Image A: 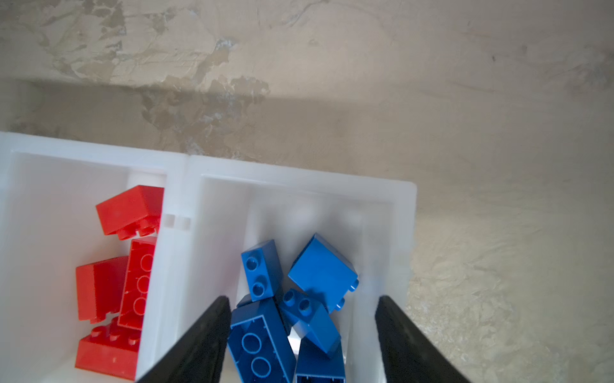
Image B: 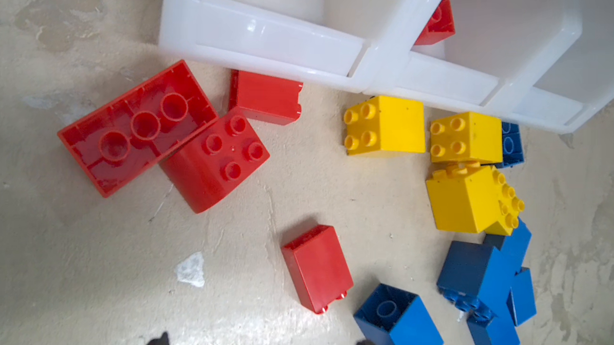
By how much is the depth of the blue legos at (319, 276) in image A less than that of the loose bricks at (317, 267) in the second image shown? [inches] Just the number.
1.4

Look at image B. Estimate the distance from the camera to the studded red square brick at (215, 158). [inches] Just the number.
6.4

